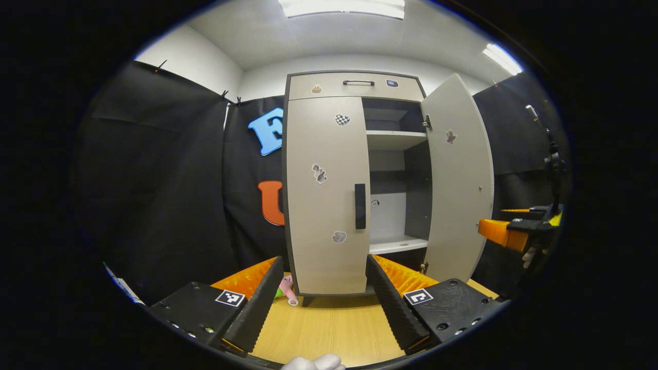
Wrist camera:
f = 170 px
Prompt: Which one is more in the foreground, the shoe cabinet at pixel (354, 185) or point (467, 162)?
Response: point (467, 162)

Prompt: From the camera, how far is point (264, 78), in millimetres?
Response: 1318 millimetres

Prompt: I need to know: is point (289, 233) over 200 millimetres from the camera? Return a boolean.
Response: true

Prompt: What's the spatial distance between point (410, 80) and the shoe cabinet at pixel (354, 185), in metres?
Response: 0.531 metres

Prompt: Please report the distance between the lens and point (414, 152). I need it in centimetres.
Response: 61.2 centimetres

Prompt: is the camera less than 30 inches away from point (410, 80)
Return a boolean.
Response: true

